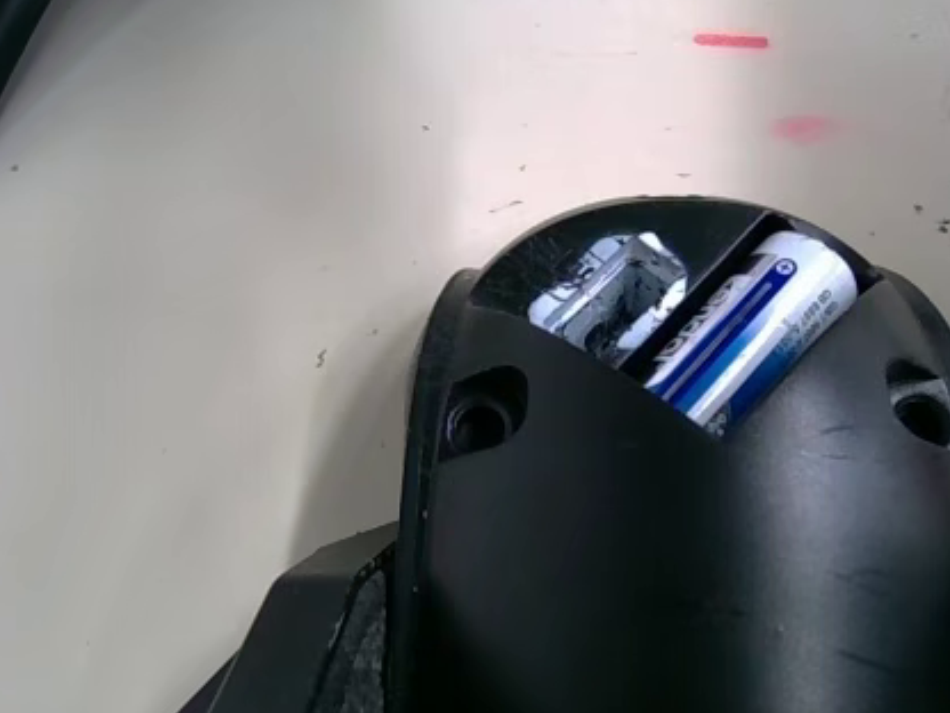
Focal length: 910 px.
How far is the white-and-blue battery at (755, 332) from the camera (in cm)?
9.5
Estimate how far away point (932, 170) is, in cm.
13.4
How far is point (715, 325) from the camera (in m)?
0.090
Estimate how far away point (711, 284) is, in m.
0.095
